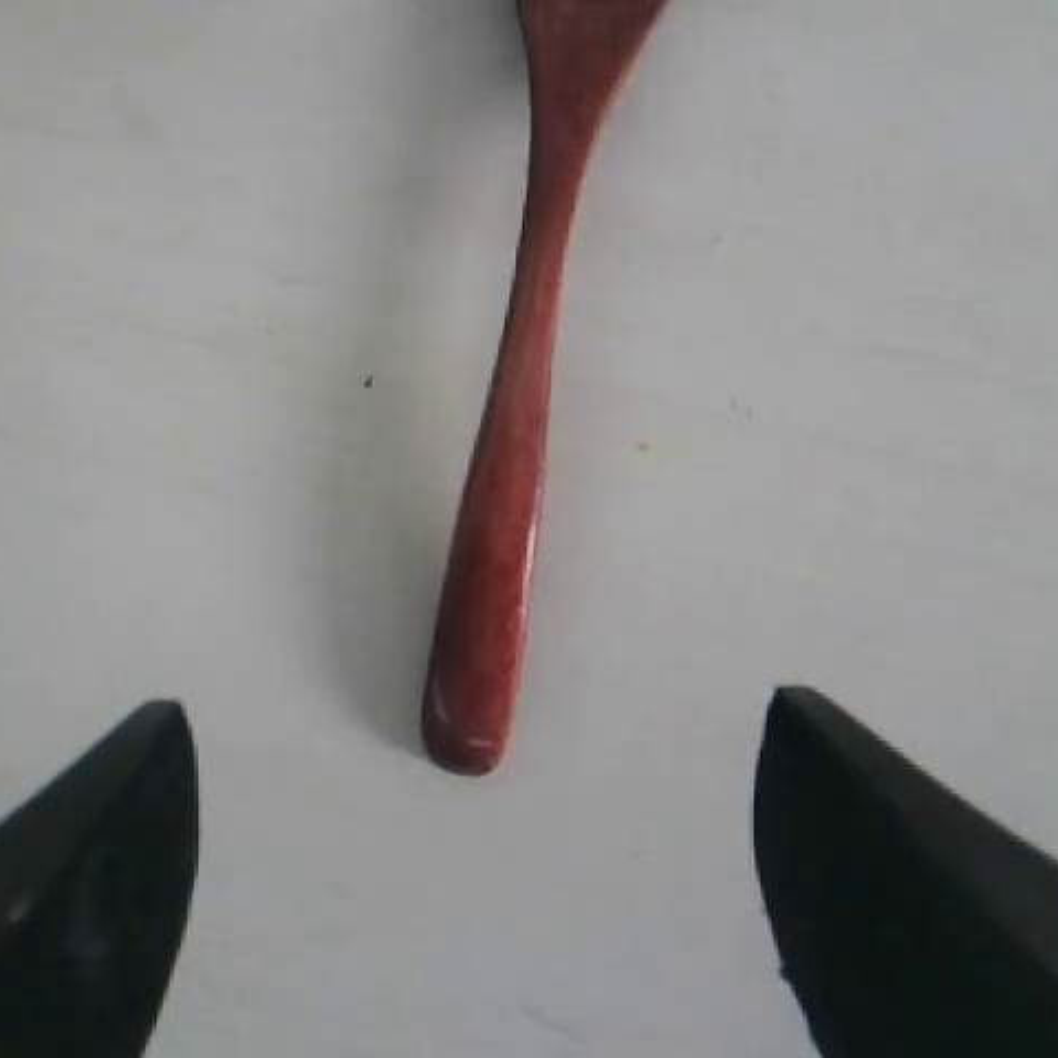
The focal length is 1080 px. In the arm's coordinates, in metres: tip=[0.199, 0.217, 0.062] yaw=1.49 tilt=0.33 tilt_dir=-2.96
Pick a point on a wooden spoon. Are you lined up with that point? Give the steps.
Wooden spoon: pixel (580, 42)
Spot straight below the gripper: (498, 657)
Offset right in the picture ≈ 0.011 m
Offset up in the picture ≈ 0.101 m
Picture right, in the arm's axes = (cos(yaw), sin(yaw)) = (cos(1.49), sin(1.49)) = (0.081, 0.997)
Picture up, in the arm's axes = (-sin(yaw), cos(yaw)) = (-0.997, 0.081)
Move = offset right × picture right + offset up × picture up = 0.011 × (0.081, 0.997) + 0.101 × (-0.997, 0.081) = (-0.100, 0.019) m
New position = tip + move = (0.199, 0.217) + (-0.100, 0.019) = (0.099, 0.236) m
Distance to move = √((-0.100)² + 0.019²) = 0.102 m
Lined up (within 0.02 m)? 0.102 ≥ 0.02, so no
